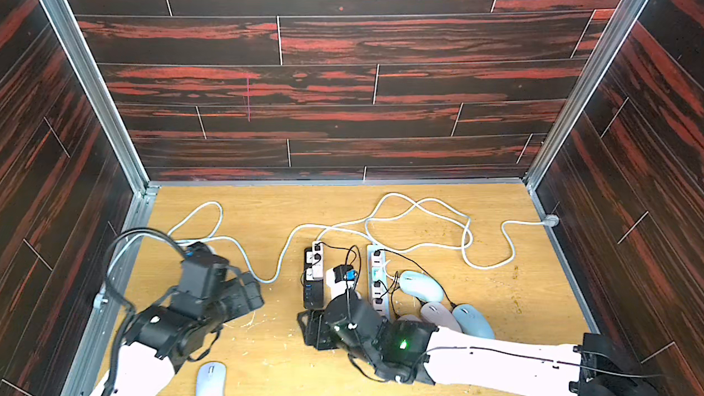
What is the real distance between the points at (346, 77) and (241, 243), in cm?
49.8
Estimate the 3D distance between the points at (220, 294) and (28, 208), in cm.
47.3
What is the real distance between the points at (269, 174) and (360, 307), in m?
0.732
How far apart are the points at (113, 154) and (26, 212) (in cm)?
38.3
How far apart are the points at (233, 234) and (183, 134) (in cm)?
30.5
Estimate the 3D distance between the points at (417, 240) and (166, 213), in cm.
70.6
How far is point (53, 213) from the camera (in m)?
0.864
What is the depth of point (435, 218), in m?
1.143
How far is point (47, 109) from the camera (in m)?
0.846
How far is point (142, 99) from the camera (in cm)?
102.9
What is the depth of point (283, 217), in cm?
115.3
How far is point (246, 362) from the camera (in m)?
0.890
